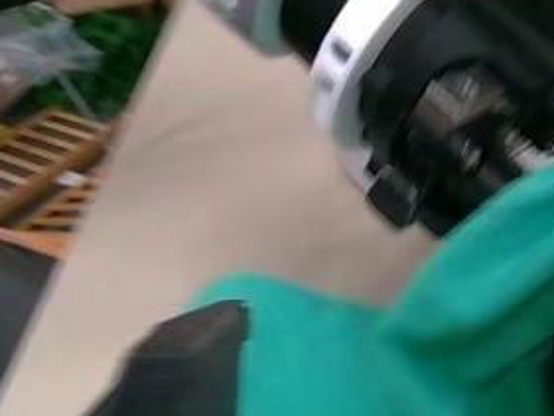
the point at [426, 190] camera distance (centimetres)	17
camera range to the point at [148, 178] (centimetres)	35
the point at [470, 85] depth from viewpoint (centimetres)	16
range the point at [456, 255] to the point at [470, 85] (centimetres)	8
